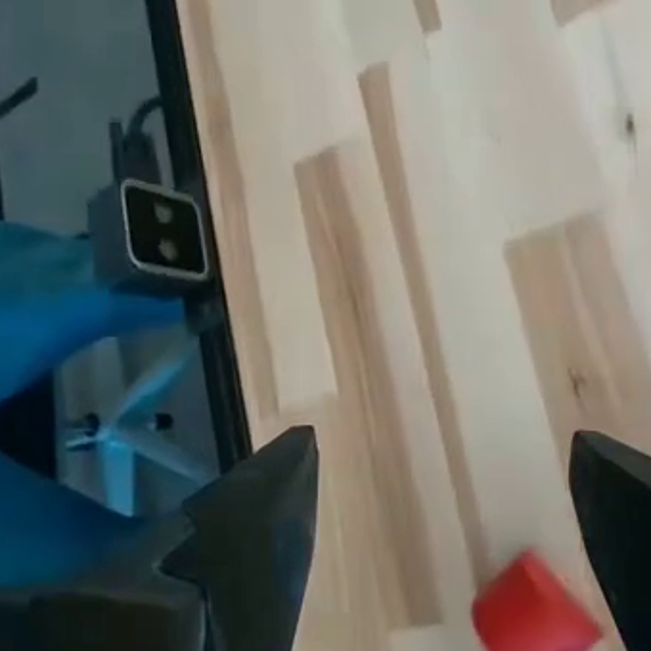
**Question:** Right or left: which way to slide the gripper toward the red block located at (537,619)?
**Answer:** Right.

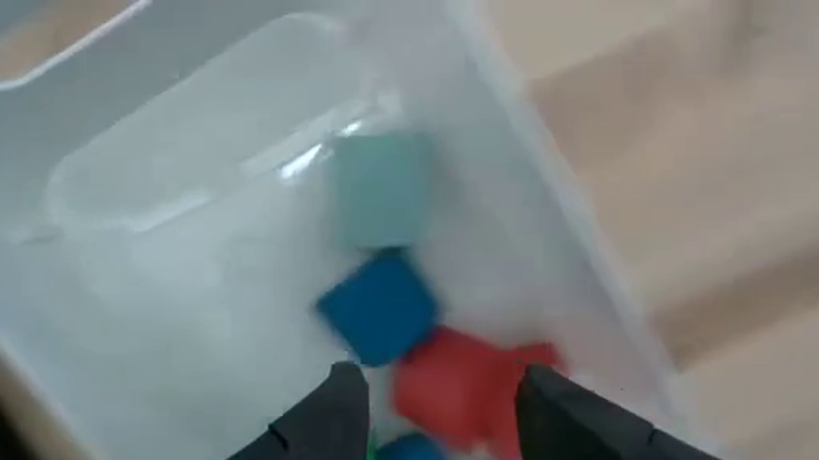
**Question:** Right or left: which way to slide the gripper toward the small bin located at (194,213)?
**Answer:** Left.

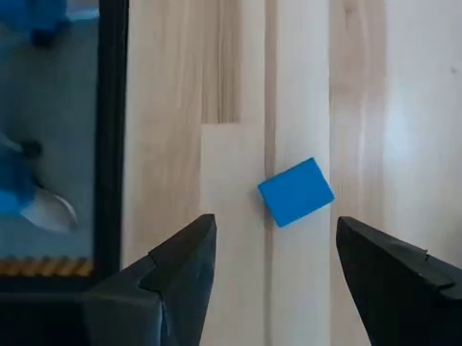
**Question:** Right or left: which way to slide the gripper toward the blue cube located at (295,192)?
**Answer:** Right.

